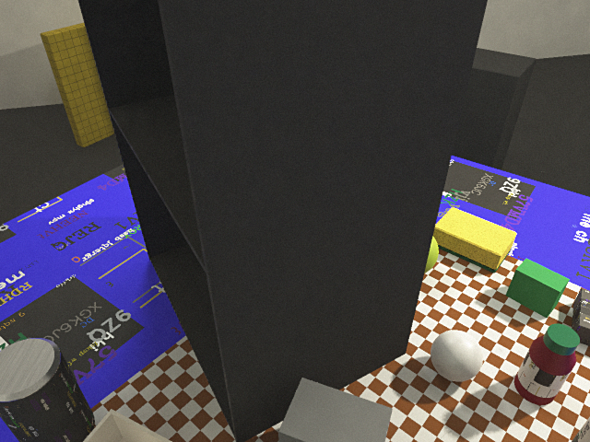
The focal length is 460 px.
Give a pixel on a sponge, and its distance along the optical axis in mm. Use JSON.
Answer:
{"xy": [474, 238], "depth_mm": 672}

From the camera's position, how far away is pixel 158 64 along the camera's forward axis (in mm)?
545

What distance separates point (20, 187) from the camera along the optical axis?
2.25 meters

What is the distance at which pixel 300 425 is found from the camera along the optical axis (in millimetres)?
404

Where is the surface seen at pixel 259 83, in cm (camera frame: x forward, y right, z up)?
(26.0, -2.0, 7.9)

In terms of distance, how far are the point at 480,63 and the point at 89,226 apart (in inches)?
65.46

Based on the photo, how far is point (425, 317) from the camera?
60.3 centimetres

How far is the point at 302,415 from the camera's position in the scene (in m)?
0.41

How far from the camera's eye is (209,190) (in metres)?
0.28

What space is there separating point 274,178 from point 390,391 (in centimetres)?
33.3

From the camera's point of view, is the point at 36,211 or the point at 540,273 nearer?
the point at 540,273

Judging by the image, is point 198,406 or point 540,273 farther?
point 540,273

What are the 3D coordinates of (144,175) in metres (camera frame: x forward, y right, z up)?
(0.613, -0.203, 0.061)

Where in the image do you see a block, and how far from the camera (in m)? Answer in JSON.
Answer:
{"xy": [536, 287], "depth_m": 0.591}

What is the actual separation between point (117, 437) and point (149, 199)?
0.30m

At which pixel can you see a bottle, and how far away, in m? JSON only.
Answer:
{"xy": [548, 365], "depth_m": 0.467}

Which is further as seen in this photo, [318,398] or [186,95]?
[318,398]

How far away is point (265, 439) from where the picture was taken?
47.5 centimetres

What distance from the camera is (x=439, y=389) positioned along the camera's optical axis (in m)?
0.52

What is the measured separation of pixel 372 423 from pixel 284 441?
8.1 centimetres

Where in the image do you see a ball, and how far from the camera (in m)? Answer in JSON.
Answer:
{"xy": [456, 355], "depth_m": 0.496}
